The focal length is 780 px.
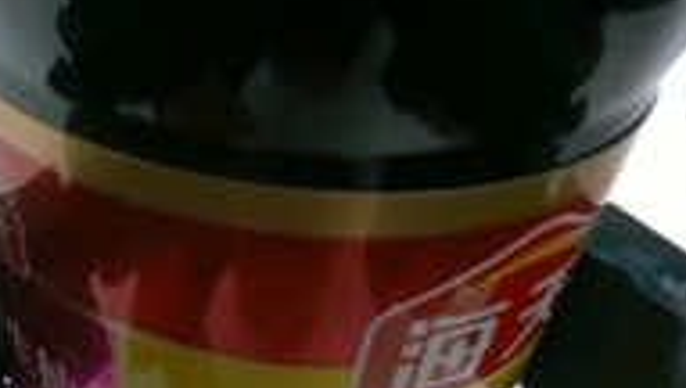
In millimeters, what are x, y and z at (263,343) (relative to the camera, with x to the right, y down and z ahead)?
(-7, 13, 67)

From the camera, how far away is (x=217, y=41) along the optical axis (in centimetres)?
5.3

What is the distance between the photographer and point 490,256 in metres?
0.068

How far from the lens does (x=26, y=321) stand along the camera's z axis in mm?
75

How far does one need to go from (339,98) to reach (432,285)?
2.0cm

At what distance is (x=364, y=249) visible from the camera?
0.205 feet

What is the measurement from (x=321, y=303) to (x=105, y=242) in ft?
0.062

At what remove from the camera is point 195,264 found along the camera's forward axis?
0.206 ft

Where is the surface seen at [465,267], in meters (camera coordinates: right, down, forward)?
(0.010, 0.006, 0.067)

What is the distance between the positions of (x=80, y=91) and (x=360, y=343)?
0.031 metres

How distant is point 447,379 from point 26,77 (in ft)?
0.153

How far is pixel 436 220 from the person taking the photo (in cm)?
6.3

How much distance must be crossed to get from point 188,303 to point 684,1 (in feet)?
0.139

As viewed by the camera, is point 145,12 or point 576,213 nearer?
point 145,12

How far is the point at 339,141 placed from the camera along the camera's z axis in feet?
0.188

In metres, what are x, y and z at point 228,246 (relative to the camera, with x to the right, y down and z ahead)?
(-0.009, 0.004, 0.061)

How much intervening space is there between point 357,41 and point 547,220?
0.026 meters

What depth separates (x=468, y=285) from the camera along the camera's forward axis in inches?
2.71

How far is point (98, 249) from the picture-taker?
6.4cm
